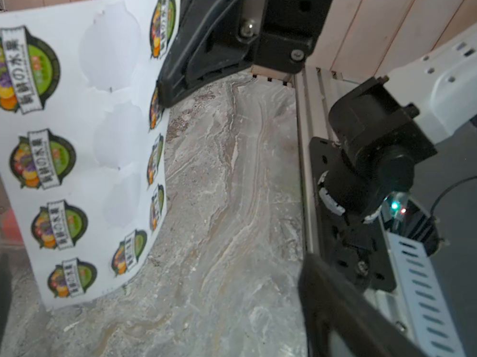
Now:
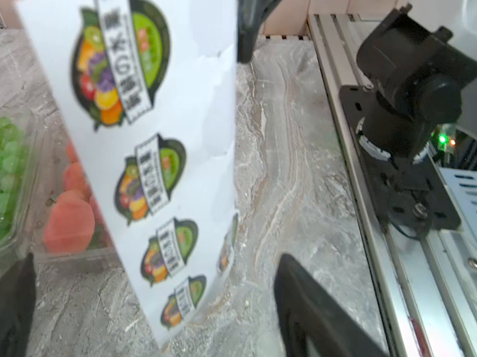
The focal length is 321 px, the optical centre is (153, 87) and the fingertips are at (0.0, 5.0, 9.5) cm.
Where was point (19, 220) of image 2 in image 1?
out of view
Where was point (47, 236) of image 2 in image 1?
[5, 222]
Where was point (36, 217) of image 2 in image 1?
out of view
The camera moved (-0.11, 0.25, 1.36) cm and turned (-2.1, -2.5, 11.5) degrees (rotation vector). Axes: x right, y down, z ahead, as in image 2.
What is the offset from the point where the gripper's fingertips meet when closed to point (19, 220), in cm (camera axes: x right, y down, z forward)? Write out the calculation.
In image 1: out of view, so can't triangulate
Depth ≈ 29.9 cm
Right of the camera ≈ -12.5 cm
Down from the camera ≈ 11.6 cm
Offset = (right, down, depth) − fingertips = (-12.5, 11.6, 29.9) − (0.0, 5.0, 9.5) = (-12.5, 6.6, 20.4) cm
Would the fingertips close on that exact spot? no
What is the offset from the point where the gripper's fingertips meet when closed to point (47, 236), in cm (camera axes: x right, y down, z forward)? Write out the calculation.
In image 1: (5, 222)
Lens distortion: small
Corrected for the turn = (5, 222) rotated by (2.1, 2.5, -11.5) degrees = (51, 231)
Shift in y = 231 − 236 = -5 px, too small to triangulate
Depth ≈ 28.0 cm
Right of the camera ≈ -9.3 cm
Down from the camera ≈ 12.1 cm
Offset = (right, down, depth) − fingertips = (-9.3, 12.1, 28.0) − (0.0, 5.0, 9.5) = (-9.3, 7.1, 18.5) cm
Would the fingertips close on that exact spot? no
